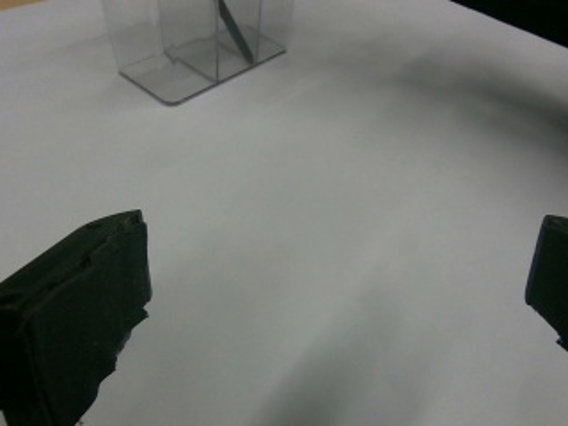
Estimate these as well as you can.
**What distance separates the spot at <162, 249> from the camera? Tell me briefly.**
In this image, the depth of the spot at <162, 249> is roughly 191 millimeters.

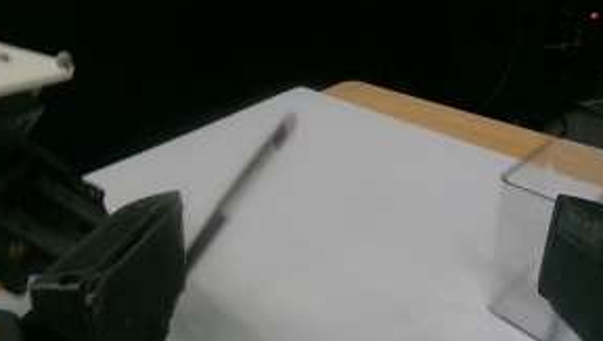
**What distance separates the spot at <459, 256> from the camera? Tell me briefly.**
In this image, the depth of the spot at <459, 256> is roughly 335 millimeters.

